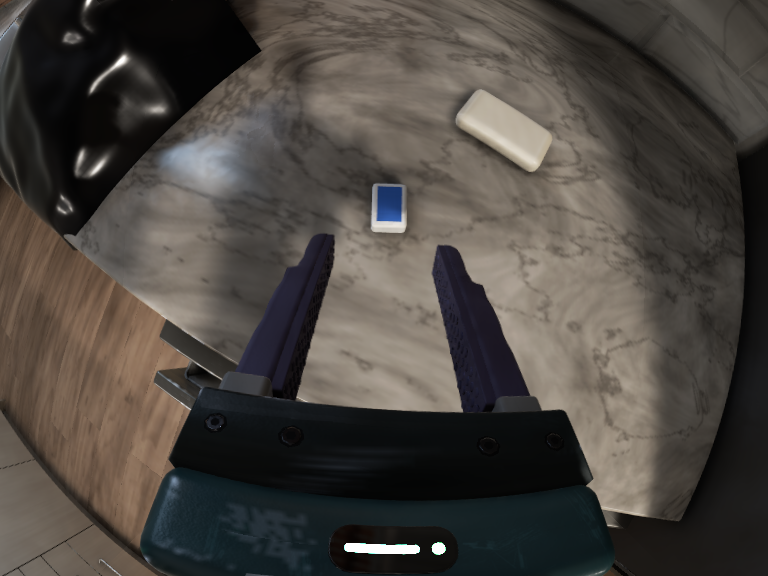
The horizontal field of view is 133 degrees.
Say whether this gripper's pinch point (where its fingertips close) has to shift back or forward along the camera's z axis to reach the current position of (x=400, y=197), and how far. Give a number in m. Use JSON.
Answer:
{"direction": "forward", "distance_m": 0.071}

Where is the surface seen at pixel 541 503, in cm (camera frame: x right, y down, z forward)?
(2.7, 3.7, 4.5)

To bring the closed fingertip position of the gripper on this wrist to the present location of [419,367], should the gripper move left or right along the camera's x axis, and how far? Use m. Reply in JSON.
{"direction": "right", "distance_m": 0.026}

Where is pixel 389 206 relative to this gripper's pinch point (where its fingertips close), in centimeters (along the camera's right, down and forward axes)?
(0.4, -4.2, 7.0)

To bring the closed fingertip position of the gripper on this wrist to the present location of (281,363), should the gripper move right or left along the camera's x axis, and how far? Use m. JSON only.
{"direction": "left", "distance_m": 0.028}

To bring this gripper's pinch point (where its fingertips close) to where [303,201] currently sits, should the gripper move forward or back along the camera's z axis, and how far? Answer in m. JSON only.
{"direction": "forward", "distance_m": 0.086}

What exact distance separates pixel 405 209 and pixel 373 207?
0.077 feet

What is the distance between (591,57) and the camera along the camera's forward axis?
30.2 cm

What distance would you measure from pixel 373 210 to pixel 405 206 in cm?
2.4

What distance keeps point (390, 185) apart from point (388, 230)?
0.113 feet

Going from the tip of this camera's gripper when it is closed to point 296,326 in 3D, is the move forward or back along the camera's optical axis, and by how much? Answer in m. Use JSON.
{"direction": "back", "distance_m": 0.069}

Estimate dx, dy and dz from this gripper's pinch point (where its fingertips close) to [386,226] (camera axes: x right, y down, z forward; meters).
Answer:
(0.002, -0.027, 0.069)

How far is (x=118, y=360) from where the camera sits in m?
1.067

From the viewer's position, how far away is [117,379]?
105.4 cm

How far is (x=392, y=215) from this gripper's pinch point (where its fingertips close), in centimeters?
7.8

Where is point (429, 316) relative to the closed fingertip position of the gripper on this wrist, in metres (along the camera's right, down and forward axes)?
(0.033, 0.038, 0.075)

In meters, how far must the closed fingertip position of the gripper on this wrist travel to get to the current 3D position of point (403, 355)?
0.097

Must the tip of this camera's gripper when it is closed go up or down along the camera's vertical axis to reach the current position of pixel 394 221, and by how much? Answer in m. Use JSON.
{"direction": "up", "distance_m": 0.031}

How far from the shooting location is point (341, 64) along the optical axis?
10.95 inches

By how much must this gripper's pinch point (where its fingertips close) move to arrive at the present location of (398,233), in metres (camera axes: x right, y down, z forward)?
(0.011, -0.024, 0.084)
